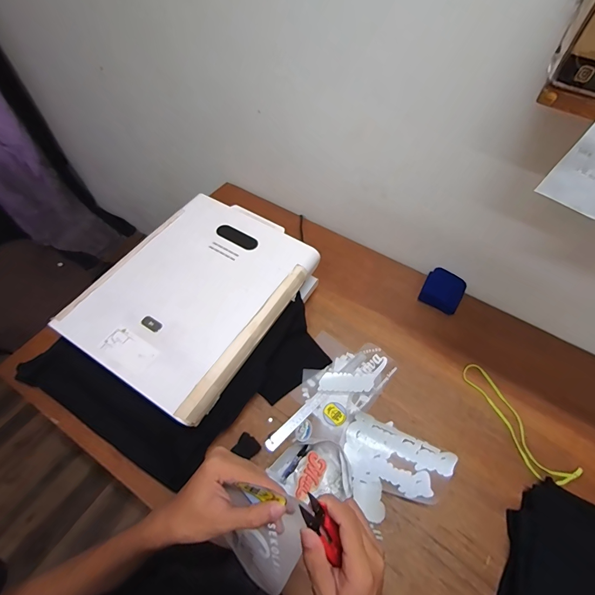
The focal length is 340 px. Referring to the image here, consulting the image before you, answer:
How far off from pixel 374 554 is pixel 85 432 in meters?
0.72

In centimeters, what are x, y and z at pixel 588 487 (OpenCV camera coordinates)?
(63.8, 41.6, 74.3)

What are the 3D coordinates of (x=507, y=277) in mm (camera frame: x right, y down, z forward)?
(605, -58, 974)

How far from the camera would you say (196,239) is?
854mm

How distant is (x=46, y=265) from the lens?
1261 millimetres

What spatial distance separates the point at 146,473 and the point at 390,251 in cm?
90.8

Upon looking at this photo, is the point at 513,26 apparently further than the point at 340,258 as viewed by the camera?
No

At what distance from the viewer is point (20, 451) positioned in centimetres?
141.3

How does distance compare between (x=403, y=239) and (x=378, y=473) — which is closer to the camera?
(x=378, y=473)

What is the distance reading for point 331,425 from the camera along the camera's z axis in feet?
2.61

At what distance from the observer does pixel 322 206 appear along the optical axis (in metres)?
1.17

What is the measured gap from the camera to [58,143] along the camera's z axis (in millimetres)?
1836

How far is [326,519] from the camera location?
0.33m

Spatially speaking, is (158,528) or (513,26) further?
(513,26)

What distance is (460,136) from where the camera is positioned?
2.908 feet

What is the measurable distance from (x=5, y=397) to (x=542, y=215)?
2193 mm

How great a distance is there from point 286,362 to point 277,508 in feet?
1.73

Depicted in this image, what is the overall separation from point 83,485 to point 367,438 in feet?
4.12

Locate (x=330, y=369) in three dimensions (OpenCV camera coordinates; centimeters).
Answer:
(8.4, 18.4, 87.2)

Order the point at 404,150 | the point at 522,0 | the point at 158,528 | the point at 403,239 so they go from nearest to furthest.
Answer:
the point at 158,528 → the point at 522,0 → the point at 404,150 → the point at 403,239

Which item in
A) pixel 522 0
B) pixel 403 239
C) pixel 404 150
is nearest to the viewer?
pixel 522 0

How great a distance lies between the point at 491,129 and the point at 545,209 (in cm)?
24.7

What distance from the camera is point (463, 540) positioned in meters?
0.69
